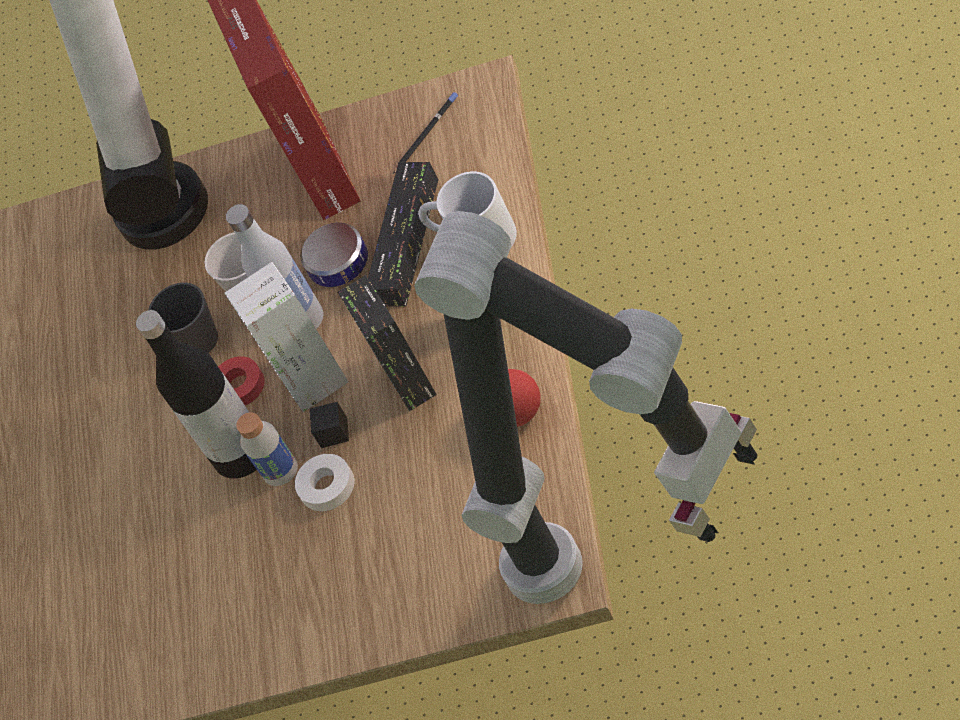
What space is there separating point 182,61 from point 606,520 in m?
1.326

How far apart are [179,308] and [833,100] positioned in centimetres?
128.7

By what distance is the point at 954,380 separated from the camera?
3.946 metres

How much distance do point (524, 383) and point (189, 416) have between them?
410 mm

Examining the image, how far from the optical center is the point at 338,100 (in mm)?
4629

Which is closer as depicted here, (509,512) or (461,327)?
(461,327)

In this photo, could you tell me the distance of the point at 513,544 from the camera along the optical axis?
121.10 inches

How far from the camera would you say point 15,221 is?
12.315ft

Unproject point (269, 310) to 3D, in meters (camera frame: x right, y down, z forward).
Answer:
(-0.255, -0.060, 3.261)

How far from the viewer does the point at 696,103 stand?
4.386 m

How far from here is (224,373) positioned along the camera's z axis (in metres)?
3.464

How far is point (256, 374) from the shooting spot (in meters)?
3.447

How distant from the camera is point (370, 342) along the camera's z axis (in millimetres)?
3242

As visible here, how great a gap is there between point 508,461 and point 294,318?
1.573 ft

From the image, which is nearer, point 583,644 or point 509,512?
point 509,512

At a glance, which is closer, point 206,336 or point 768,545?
point 206,336

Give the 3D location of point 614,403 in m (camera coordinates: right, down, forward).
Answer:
(0.134, 0.043, 2.679)
